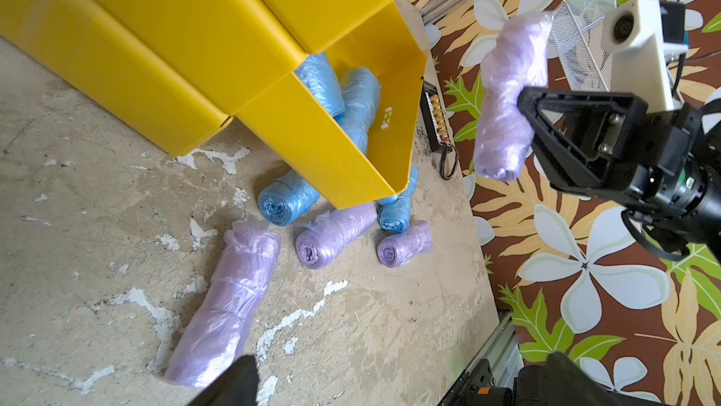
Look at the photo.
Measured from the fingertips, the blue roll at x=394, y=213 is thirty-two centimetres away.
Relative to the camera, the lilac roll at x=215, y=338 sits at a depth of twenty centimetres.
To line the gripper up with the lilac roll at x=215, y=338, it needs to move twelve centimetres to the left.
